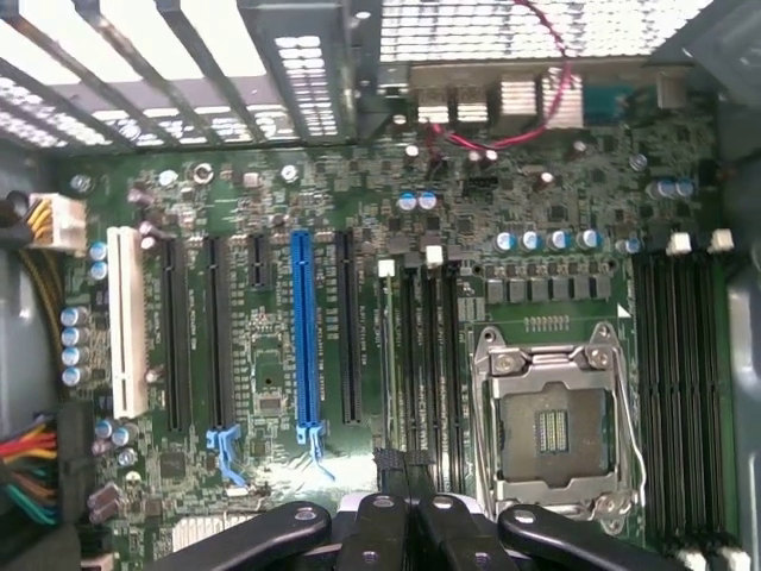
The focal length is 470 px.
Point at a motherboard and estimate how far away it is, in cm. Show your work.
Pixel: (289, 314)
Endpoints: (73, 348), (721, 317)
Apparent size = sqrt((721 - 73)**2 + (348 - 317)**2) = 649 px
Real size ~ 31.2 cm
Depth = focal length * real size / apparent size = 470 * 31.2 / 649 = 22.6 cm
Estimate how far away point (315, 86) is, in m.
0.164
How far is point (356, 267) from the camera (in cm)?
22.6
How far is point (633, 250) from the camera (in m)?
0.222
